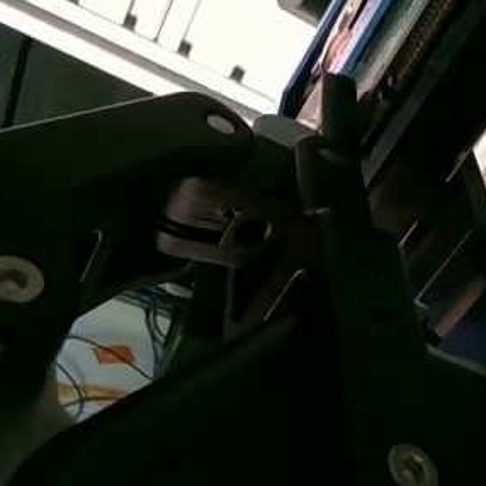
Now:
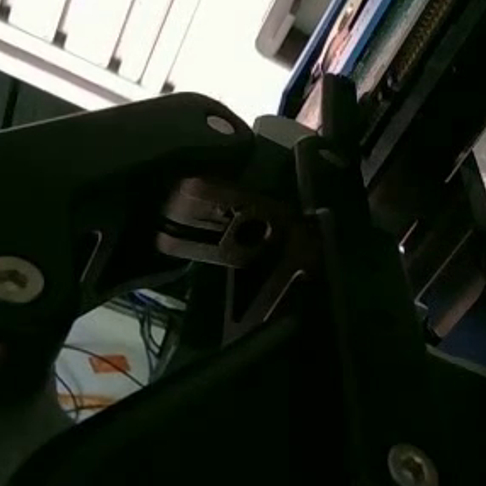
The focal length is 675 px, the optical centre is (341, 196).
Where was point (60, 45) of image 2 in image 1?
[74, 0]
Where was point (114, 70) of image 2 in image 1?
[130, 27]
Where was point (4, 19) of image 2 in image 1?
out of view
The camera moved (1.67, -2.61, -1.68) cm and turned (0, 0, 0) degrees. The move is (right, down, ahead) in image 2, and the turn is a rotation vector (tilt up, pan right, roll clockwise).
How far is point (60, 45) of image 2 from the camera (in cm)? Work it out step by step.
Same point in image 1: (74, 0)
Lens distortion: small
With the camera's turn undone = (74, 0) rotated by (0, 0, 0) degrees = (74, 0)
Disparity in y = 0 - 45 = -45 px
Pixels from centre = 0 - 196 = -196 px
Depth = (focal length * move down - pixels from centre * move ahead) / disparity = (675 * (-2.61) - (-196) * (-1.68)) / (-45) = (-1761.75 - 329.28) / (-45) = -2091.03 / (-45) = 46.5 cm
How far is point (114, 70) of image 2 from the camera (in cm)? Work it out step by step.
Same point in image 1: (130, 27)
Lens distortion: small
With the camera's turn undone = (130, 27) rotated by (0, 0, 0) degrees = (130, 27)
Disparity in y = 27 - 70 = -43 px
Pixels from centre = 27 - 196 = -169 px
Depth = (focal length * move down - pixels from centre * move ahead) / disparity = (675 * (-2.61) - (-169) * (-1.68)) / (-43) = (-1761.75 - 283.92) / (-43) = -2045.67 / (-43) = 47.6 cm
